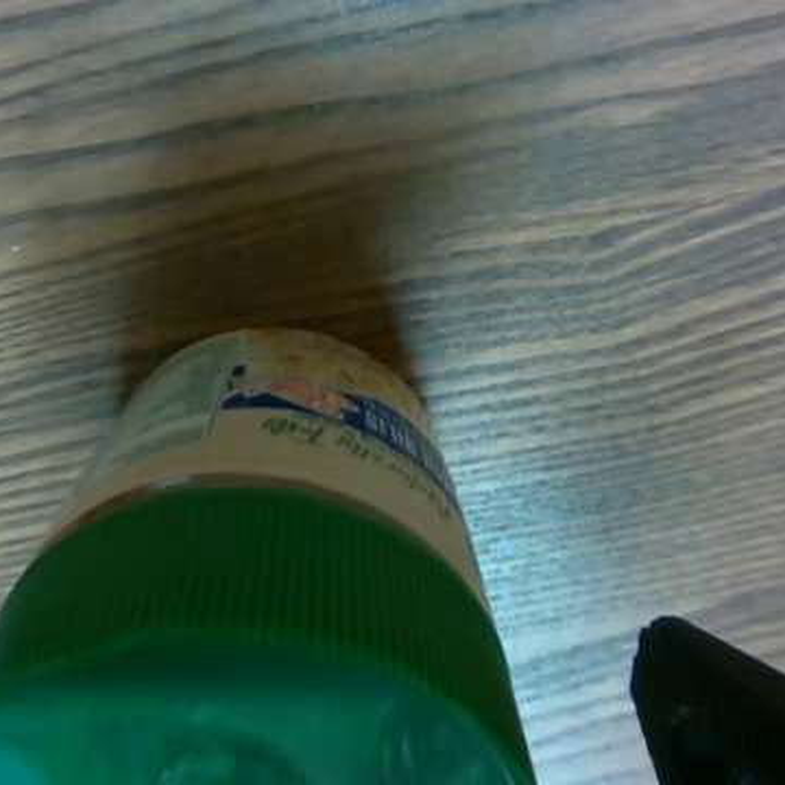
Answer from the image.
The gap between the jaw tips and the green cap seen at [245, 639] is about 3.3 centimeters.
